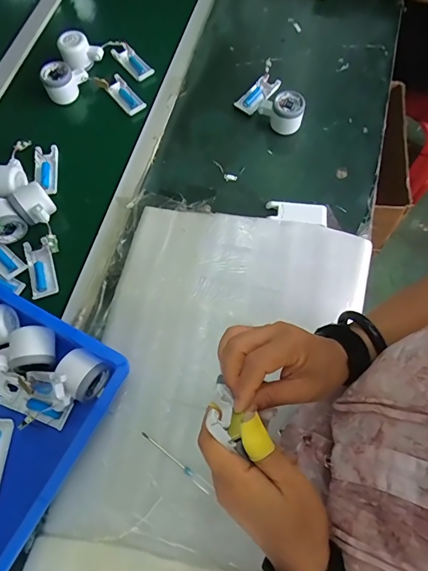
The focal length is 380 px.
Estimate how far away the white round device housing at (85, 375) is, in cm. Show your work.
Opposite edges: (61, 358), (100, 391)
Real size ≈ 7.0 cm
Apparent size = √((100 − 61)² + (391 − 358)²) = 51 px
Depth = focal length × real size ÷ apparent size = 380 × 7.0 ÷ 51 = 52.2 cm
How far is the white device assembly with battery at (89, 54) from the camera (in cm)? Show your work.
Opposite edges: (57, 45), (154, 69)
Real size ≈ 20.3 cm
Apparent size = √((154 − 57)² + (69 − 45)²) = 100 px
Depth = focal length × real size ÷ apparent size = 380 × 20.3 ÷ 100 = 77.1 cm
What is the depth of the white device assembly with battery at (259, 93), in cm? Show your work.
Opposite edges: (248, 89), (297, 130)
Real size ≈ 12.3 cm
Apparent size = √((297 − 248)² + (130 − 89)²) = 64 px
Depth = focal length × real size ÷ apparent size = 380 × 12.3 ÷ 64 = 73.0 cm
